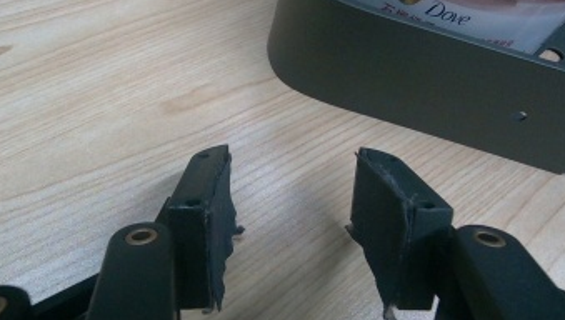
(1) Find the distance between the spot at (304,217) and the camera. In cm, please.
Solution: That's 11.3 cm.
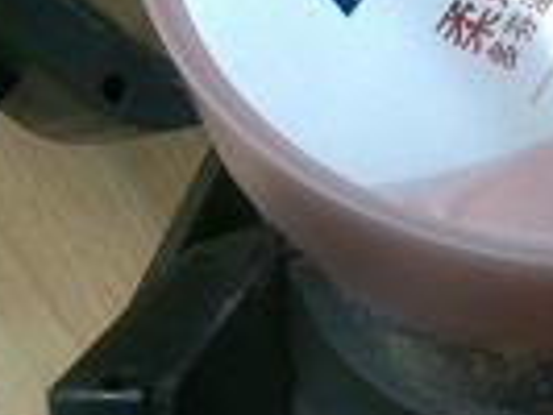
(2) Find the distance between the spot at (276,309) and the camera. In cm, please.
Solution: That's 9.3 cm.
